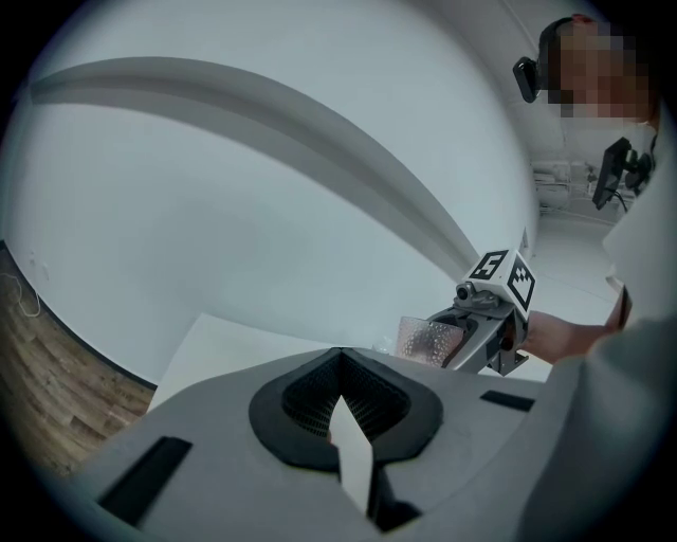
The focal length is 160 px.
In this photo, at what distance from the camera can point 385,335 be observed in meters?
0.826

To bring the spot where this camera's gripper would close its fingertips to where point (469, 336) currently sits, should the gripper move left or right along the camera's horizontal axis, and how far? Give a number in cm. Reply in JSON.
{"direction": "right", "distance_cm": 13.2}

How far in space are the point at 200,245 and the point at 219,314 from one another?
0.849 ft

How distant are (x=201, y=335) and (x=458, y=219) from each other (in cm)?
103.4

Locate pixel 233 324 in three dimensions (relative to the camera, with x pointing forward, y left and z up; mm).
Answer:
(476, 367, -184)

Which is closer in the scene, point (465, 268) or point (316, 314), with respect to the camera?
point (316, 314)

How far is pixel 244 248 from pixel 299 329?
0.383m

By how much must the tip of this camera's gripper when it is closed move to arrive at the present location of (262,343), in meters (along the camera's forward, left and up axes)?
(0.361, 0.262, -0.186)

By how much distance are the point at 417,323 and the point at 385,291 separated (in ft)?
1.983

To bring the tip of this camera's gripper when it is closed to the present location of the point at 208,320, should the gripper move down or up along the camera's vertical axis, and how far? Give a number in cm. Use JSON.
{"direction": "down", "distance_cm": 10.8}

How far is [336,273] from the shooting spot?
0.627 metres

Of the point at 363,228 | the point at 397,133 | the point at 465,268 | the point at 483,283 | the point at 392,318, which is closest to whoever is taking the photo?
the point at 483,283

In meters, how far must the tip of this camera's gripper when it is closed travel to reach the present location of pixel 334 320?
0.594

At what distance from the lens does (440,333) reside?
0.137 metres

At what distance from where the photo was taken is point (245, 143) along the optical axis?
0.395 metres

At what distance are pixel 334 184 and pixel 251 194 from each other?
289 mm

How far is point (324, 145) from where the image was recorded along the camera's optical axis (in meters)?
0.483

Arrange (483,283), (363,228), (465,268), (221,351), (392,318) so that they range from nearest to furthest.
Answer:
(483,283) < (221,351) < (363,228) < (392,318) < (465,268)

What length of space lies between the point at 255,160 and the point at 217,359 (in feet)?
1.968

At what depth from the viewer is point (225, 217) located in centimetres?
43.8

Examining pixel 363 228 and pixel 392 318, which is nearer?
pixel 363 228

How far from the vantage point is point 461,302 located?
0.193 meters

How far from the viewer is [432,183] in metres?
0.494

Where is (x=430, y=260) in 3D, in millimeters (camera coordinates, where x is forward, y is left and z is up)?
(808, -493, 55)

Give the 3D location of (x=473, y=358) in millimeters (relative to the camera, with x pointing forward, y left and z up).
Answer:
(117, -130, -85)

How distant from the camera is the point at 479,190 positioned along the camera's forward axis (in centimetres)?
61.4

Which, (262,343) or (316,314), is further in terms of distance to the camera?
(316,314)
